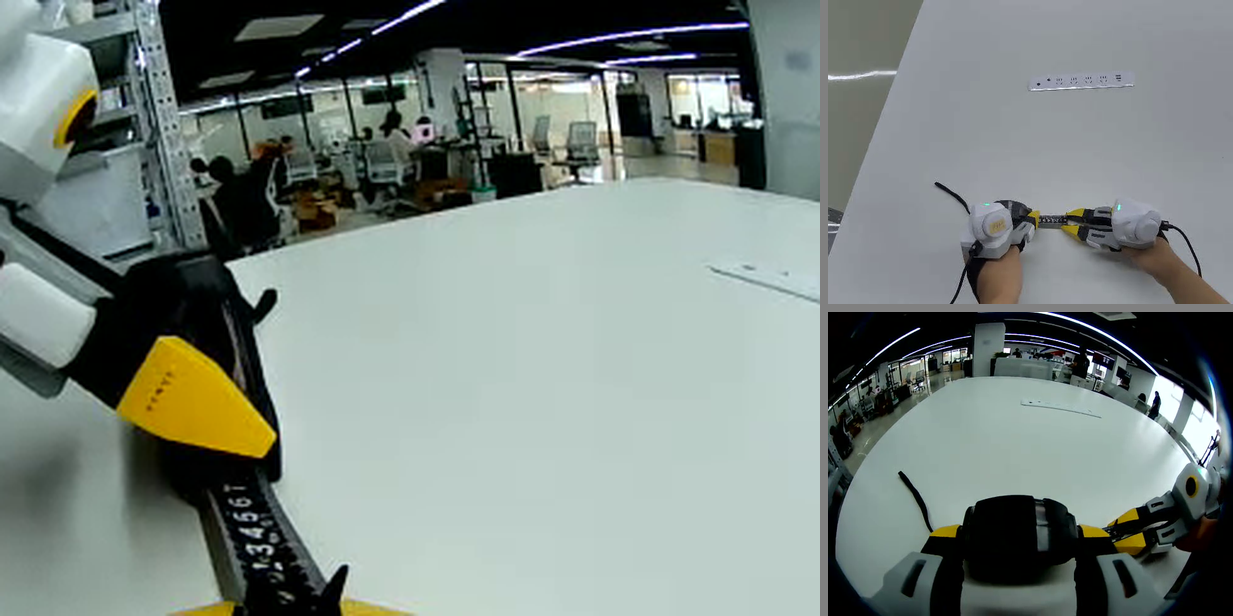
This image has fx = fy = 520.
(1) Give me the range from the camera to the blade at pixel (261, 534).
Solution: 5.1 in
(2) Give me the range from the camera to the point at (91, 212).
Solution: 40.0 in
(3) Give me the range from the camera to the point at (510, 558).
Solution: 5.2 in
